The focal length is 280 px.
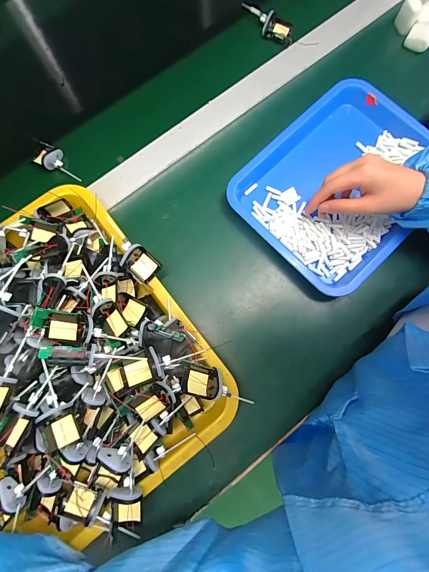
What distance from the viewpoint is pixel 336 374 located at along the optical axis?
0.366 m

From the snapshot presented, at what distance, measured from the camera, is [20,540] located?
0.888ft

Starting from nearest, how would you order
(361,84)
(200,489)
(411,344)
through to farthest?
1. (411,344)
2. (200,489)
3. (361,84)

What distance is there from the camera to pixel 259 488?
17.29 inches

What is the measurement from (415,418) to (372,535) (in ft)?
0.266

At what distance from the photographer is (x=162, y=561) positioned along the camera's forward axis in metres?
0.235

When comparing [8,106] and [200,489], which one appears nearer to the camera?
[200,489]

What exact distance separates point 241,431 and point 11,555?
246 mm

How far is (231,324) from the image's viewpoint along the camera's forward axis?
0.393m

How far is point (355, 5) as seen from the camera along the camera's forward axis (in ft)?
1.551

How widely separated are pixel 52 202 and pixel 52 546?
39.0 cm

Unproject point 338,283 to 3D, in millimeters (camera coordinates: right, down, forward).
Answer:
(170, -4, 378)

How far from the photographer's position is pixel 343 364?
0.370 m

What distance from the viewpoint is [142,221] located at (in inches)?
16.14

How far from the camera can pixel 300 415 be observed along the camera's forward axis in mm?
351

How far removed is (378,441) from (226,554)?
12.9cm

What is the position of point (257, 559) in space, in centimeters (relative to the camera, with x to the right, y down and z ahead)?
(2.8, 17.8, 17.8)

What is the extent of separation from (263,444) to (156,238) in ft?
1.030

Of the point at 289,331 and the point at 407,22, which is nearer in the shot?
the point at 289,331

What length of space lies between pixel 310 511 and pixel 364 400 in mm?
94

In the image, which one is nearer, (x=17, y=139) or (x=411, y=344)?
(x=411, y=344)

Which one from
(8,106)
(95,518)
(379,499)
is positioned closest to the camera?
(379,499)

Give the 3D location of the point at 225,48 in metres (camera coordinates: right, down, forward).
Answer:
(0.020, -0.402, 0.475)
